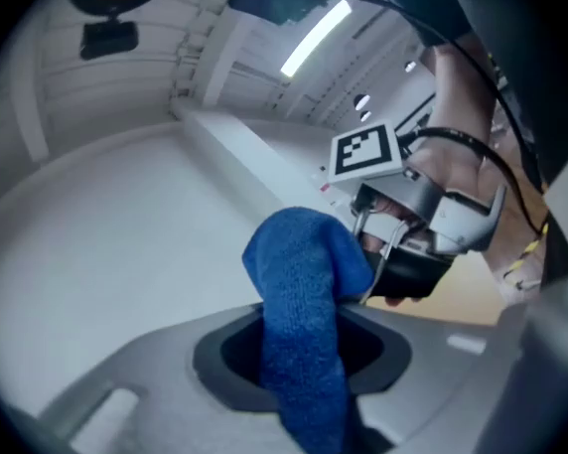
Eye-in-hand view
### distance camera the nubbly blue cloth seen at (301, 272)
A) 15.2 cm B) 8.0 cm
B) 8.0 cm

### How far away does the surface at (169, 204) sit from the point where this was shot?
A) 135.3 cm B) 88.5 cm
B) 88.5 cm

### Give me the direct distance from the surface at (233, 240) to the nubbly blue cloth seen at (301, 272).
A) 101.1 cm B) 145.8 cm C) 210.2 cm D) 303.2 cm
A) 101.1 cm

